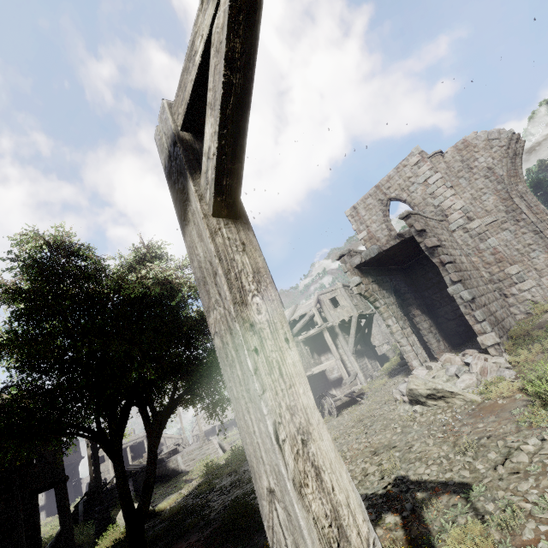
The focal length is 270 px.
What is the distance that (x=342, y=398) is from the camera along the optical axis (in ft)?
48.4

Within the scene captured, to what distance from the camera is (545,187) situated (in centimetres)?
5759

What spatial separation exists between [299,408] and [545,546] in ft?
14.9

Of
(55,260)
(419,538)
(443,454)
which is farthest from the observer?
(55,260)

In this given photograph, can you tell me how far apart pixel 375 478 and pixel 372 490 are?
1.46ft

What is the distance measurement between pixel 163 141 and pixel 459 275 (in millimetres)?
12926

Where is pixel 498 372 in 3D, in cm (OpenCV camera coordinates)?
(673, 296, 820)

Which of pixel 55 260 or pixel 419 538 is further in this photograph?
pixel 55 260

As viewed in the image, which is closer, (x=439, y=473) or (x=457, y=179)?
(x=439, y=473)

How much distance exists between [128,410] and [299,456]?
36.4 feet

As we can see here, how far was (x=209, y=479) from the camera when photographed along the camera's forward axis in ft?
51.0

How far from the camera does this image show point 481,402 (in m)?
7.27

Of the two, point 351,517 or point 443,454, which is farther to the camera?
point 443,454

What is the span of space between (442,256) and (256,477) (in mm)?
12555

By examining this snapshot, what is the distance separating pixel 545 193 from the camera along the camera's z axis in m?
57.4

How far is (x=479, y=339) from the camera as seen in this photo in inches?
391

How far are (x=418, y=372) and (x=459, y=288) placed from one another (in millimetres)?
3641

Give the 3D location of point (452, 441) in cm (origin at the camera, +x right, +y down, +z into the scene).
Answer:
(406, 381, 623)

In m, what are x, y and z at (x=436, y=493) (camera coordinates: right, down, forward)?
(2.90, 3.93, 4.90)

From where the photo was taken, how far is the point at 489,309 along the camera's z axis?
11.3 m

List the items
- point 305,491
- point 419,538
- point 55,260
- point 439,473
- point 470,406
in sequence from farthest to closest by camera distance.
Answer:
1. point 55,260
2. point 470,406
3. point 439,473
4. point 419,538
5. point 305,491

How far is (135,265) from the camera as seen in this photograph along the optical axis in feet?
37.3

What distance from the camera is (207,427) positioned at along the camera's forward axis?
48062 mm
